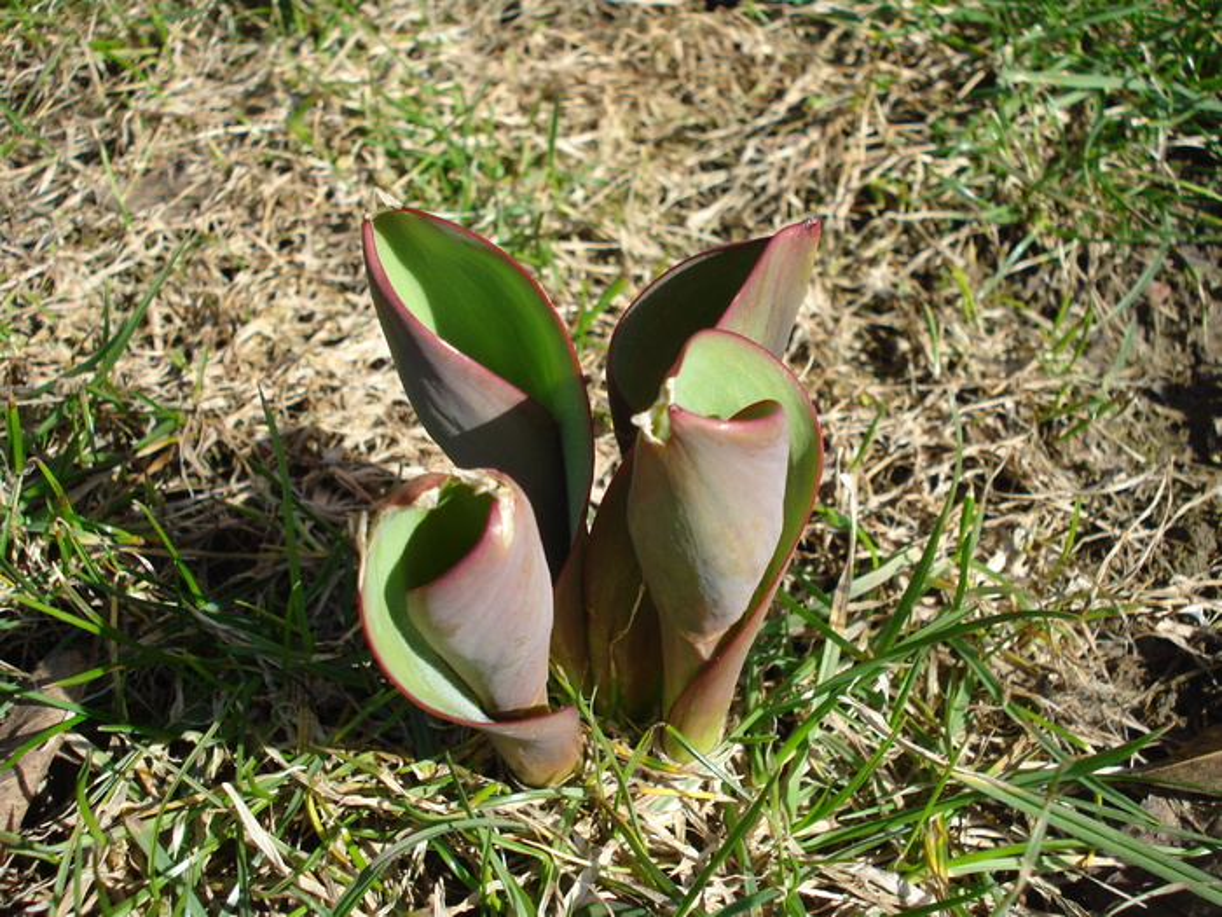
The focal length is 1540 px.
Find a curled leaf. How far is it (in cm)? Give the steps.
Location: (796, 477)
Opposite edges: (695, 746), (755, 344)
Size in pixels = √((755 - 695)² + (746 - 344)²) = 406 px
Real size ≈ 8.0 cm
Depth = focal length × real size / size in pixels = 1540 × 8.0 / 406 = 30.3 cm
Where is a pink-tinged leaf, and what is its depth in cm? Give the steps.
Location: (725, 397)
Opposite edges: (711, 746), (756, 344)
Size in pixels = √((756 - 711)² + (746 - 344)²) = 405 px
Real size ≈ 7.9 cm
Depth = focal length × real size / size in pixels = 1540 × 7.9 / 405 = 30.0 cm
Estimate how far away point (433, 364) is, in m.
0.31
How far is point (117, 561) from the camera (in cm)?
42.7
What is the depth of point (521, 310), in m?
0.33
